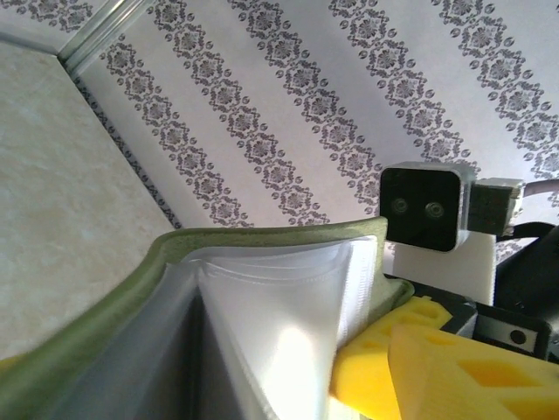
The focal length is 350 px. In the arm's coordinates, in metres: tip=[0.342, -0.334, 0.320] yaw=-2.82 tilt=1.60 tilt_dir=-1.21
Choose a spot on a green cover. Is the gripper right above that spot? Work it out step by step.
Green cover: pixel (31, 385)
Going straight down, the gripper lands: below the image
Offset right in the image ~ -0.040 m
Offset up in the image ~ -0.031 m (measured in the arm's xy plane; from this camera angle, the point appears above the landing spot)
Image right, in the arm's axes = (cos(yaw), sin(yaw)) = (cos(-2.82), sin(-2.82)) = (-0.949, -0.316)
Image up, in the arm's axes = (-sin(yaw), cos(yaw)) = (0.316, -0.949)
Move = offset right * image right + offset up * image up = -0.040 * (-0.949, -0.316) + (-0.031) * (0.316, -0.949) = (0.028, 0.042) m
New position = tip + move = (0.342, -0.334) + (0.028, 0.042) = (0.370, -0.292) m
Length of the move = sqrt(0.028**2 + 0.042**2) = 0.050 m
Lined up (within 0.02 m)? 0.050 >= 0.02, so no
